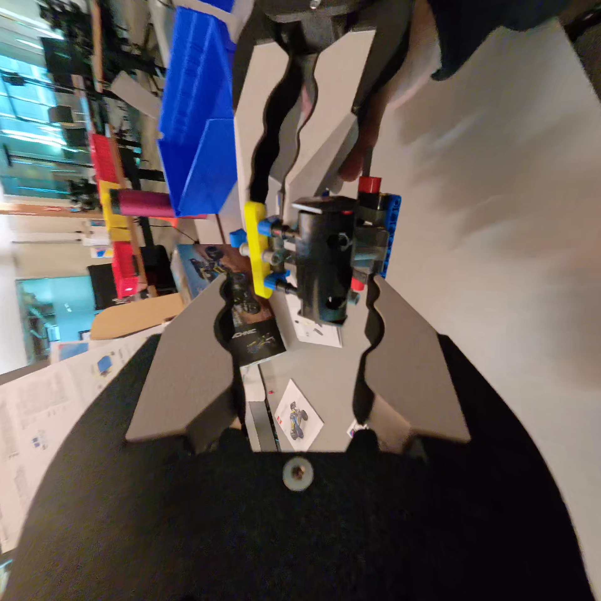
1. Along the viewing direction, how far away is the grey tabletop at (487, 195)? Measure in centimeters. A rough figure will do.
21 cm
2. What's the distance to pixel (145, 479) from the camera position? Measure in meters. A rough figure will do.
0.05 m
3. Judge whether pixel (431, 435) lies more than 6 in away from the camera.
No
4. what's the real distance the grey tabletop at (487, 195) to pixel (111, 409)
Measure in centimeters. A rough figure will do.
28 cm
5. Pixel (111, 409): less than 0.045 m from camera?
No
